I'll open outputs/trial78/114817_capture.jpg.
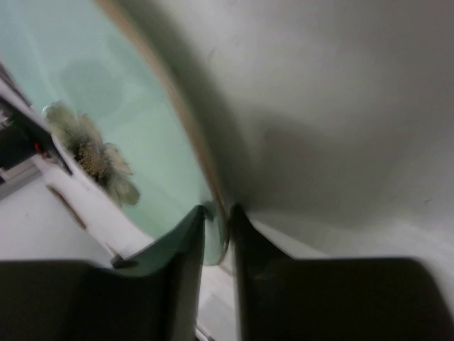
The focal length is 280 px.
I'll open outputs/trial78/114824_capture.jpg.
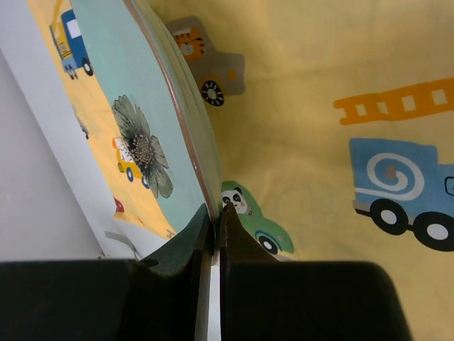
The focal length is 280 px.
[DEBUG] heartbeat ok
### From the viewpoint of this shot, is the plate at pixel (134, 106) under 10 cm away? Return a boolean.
False

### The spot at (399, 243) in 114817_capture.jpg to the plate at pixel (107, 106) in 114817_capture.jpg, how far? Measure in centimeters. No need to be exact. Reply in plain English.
I'd say 16 cm.

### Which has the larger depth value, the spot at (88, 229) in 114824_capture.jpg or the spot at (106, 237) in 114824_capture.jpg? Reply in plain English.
The spot at (88, 229) in 114824_capture.jpg, it's more distant.

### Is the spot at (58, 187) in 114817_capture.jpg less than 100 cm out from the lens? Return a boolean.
True

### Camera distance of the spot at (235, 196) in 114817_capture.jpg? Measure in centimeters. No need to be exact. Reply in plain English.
The spot at (235, 196) in 114817_capture.jpg sits about 13 cm away.

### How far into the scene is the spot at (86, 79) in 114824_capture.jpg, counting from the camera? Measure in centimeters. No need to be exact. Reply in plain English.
Somewhere near 32 cm.

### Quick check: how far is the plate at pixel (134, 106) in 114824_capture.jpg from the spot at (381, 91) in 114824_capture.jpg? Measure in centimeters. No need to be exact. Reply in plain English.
I get 18 cm.

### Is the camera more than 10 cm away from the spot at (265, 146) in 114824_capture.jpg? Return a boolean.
True

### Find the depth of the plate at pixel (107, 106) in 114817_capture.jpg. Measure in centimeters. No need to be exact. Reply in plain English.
The depth is 17 cm.

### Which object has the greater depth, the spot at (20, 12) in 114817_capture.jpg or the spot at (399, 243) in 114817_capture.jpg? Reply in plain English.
The spot at (20, 12) in 114817_capture.jpg is further.

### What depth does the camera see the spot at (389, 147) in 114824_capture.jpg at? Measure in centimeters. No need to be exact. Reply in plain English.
Around 13 cm.

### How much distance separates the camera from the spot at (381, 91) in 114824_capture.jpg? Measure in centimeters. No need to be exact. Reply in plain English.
I'd say 12 cm.

